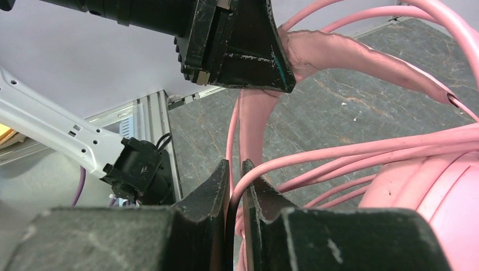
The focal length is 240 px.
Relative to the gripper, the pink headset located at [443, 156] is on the right.
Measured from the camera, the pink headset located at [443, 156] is 4 in away.
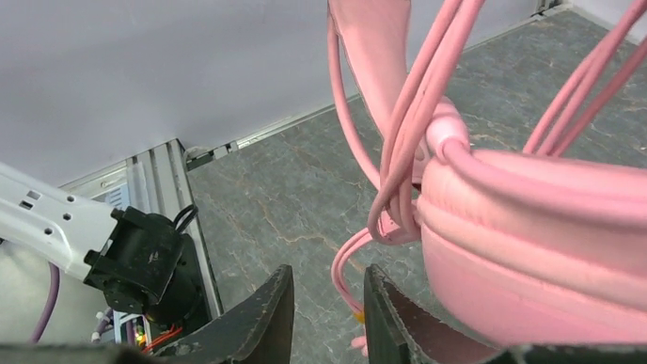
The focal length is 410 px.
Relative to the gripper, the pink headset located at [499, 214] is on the right.
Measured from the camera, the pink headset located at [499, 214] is 4 in away.
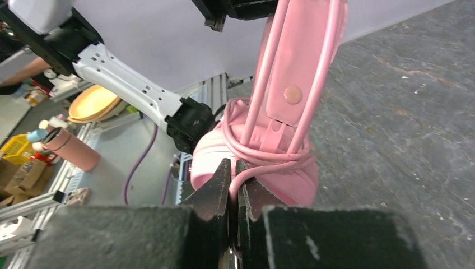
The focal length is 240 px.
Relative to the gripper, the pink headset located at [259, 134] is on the right.
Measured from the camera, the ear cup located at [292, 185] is 6 in away.
